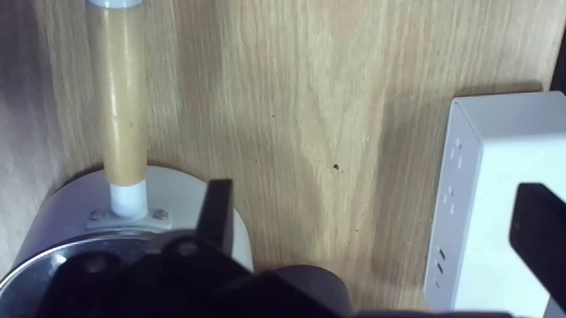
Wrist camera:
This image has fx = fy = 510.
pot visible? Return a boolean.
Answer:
True
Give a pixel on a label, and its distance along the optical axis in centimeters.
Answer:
I can't spot any label.
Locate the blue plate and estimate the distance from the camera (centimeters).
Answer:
I can't see the blue plate here.
